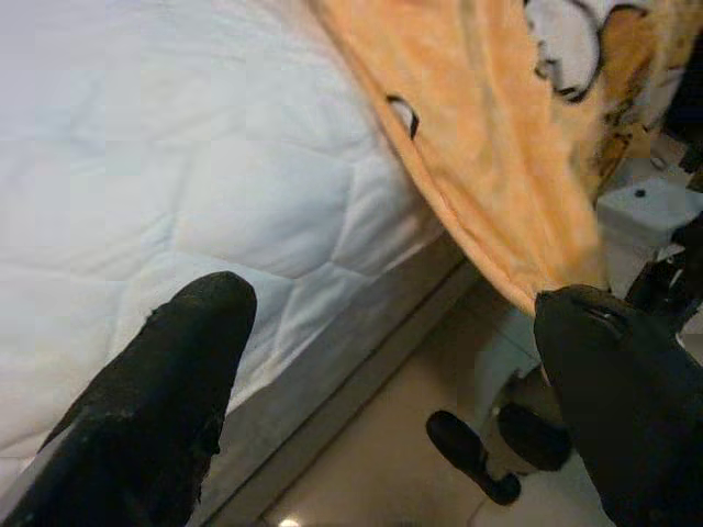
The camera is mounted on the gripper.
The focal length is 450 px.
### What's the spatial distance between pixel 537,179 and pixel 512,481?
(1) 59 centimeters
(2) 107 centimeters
1

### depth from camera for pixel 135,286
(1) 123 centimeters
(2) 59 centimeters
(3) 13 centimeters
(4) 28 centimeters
4

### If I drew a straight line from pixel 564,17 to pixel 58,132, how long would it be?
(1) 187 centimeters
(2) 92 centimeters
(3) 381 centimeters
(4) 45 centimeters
4

